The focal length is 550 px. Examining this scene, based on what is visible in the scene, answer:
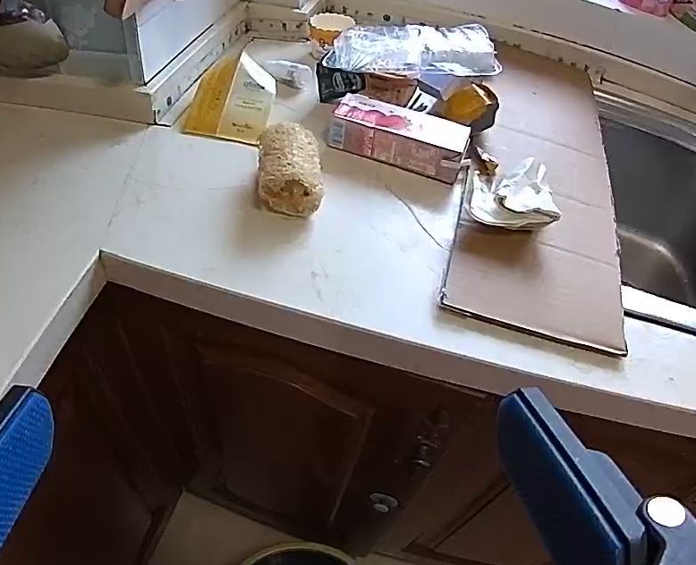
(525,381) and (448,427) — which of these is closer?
(525,381)

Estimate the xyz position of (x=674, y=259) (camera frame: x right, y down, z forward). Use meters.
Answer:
(0.520, -0.025, 0.759)

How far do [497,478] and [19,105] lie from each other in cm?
71.2

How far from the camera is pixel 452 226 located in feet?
1.59

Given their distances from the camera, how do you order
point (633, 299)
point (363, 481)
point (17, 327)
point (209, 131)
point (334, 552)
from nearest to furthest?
point (17, 327) < point (633, 299) < point (209, 131) < point (363, 481) < point (334, 552)

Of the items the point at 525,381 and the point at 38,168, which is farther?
the point at 38,168

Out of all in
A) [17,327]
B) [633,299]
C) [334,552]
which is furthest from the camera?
[334,552]

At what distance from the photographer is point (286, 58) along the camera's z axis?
65.4 cm

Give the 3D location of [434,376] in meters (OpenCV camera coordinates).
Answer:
(0.068, 0.073, 0.422)

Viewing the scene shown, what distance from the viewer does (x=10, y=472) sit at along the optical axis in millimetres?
83

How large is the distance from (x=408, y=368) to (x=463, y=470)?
0.22 meters

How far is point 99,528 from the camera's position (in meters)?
0.61

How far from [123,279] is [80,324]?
0.211 feet

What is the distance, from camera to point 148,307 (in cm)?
47.4

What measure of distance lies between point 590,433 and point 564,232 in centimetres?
18.3

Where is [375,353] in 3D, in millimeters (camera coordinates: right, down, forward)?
(21, 54, 417)

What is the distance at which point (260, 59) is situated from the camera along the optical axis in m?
0.65

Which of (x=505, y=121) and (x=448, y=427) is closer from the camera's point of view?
(x=448, y=427)

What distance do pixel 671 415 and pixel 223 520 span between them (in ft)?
2.72

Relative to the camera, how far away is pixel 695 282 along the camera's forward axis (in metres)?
0.72

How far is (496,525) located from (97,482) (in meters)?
0.52

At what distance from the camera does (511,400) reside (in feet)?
0.35

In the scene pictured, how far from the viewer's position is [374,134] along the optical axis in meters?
0.51
